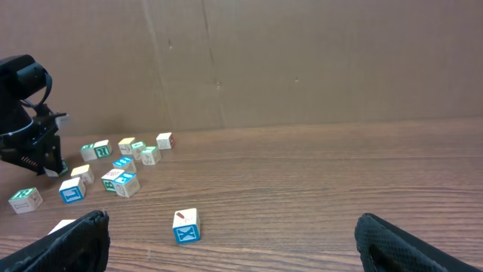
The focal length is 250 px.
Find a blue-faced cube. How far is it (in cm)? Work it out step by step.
Pixel: (72, 187)
Edges: (69, 180), (75, 201)
Size in pixels = sqrt((75 - 69)^2 + (201 - 180)^2) = 22 px
Actual size ≈ 4.0 cm
Depth = focal length * actual size / size in pixels = 250 * 4.0 / 22 = 45.5 cm
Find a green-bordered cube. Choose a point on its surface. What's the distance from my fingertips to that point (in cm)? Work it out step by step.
Where the fingertips would meet: pixel (238, 225), depth ≈ 9.5 cm
Green-bordered cube: pixel (149, 154), depth ≈ 51.7 cm
Forward = object depth - fingertip depth = 51.7 - 9.5 = 42.2 cm
Right of the fingertips ≈ -18.9 cm
Down from the fingertips ≈ 0.6 cm
Distance = sqrt(forward^2 + right^2 + down^2) = sqrt(42.2^2 + (-18.9)^2 + 0.6^2) = 46.2 cm
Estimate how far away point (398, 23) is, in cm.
49.2
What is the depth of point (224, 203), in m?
0.385
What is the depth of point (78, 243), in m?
0.071
